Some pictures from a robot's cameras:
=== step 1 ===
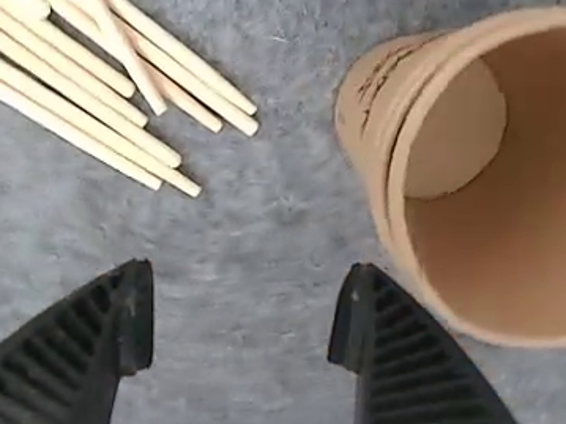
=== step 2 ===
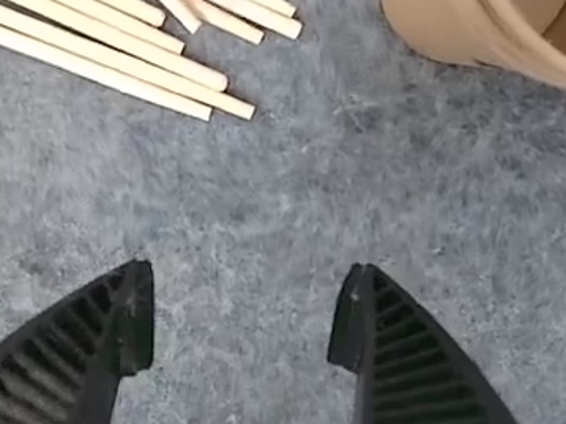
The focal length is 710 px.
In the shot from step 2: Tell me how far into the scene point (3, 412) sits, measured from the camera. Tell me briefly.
The camera is 0.090 m from point (3, 412).
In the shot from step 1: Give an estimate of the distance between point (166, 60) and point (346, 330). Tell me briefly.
About 0.133 m, straight-line.
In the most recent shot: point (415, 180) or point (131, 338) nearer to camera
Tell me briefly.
Point (131, 338).
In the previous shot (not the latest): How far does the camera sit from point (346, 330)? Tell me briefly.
Point (346, 330) sits about 0.130 m away.
